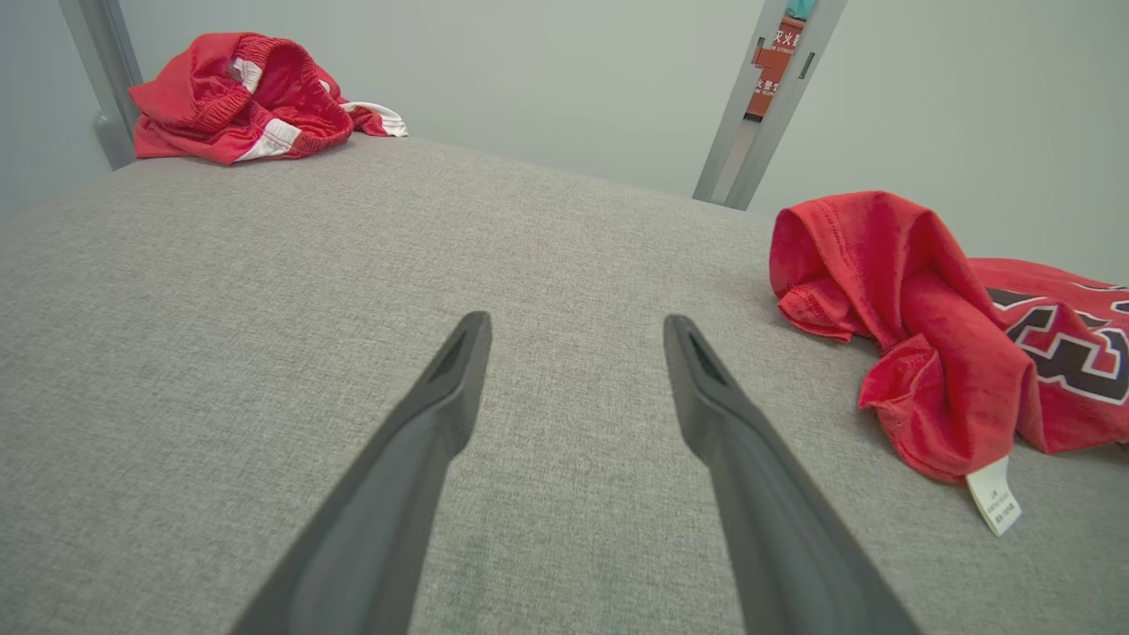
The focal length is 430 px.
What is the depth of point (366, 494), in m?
0.062
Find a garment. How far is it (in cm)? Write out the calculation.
Pixel: (241, 102)
Edges: (260, 35), (272, 156)
Span in the image = √((272 − 260)² + (156 − 35)²) = 122 px
Real span ≈ 9.7 cm
Distance from the camera = focal length × real span ÷ span in the image = 430 × 9.7 ÷ 122 = 34.2 cm
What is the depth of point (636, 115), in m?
0.669
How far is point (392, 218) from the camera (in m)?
0.293
